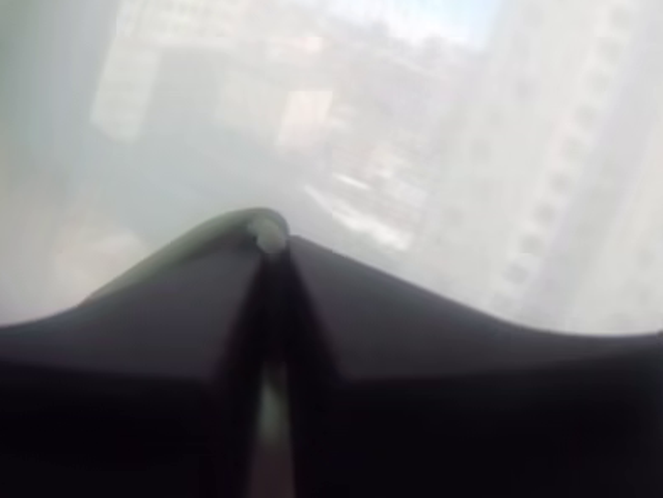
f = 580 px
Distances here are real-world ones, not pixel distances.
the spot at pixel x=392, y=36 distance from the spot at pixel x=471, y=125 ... 123 mm
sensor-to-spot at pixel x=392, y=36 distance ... 562 mm
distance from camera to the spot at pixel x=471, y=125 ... 564 mm
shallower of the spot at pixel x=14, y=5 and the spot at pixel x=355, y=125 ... the spot at pixel x=355, y=125
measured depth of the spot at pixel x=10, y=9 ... 699 mm
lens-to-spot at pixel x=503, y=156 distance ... 563 mm
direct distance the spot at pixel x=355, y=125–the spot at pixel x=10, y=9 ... 543 mm
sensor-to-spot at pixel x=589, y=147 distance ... 533 mm
